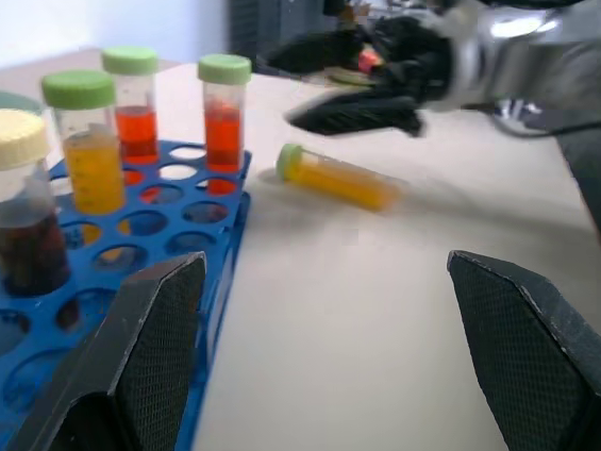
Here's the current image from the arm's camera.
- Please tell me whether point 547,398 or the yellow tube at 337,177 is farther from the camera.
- the yellow tube at 337,177
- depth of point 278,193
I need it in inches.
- 14.6in
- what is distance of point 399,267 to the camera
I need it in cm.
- 29.6cm
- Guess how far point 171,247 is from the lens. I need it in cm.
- 23.3cm
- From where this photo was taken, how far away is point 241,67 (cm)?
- 27.9cm
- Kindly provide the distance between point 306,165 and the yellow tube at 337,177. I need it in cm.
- 3.0cm
